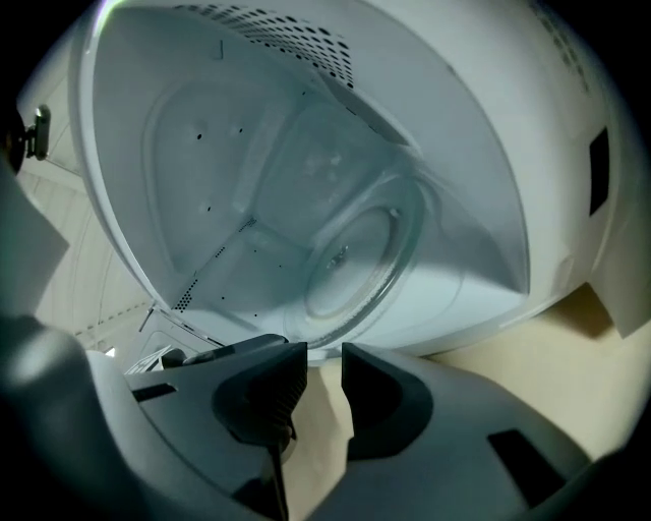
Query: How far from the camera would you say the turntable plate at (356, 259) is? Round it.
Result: 18 cm.
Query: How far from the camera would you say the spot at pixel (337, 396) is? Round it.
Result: 14 cm.
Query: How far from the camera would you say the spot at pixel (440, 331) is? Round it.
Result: 6 cm.
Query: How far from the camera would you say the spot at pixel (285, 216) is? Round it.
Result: 33 cm.
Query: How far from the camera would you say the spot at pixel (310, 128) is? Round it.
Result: 19 cm.
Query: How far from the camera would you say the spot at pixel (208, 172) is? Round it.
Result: 14 cm.
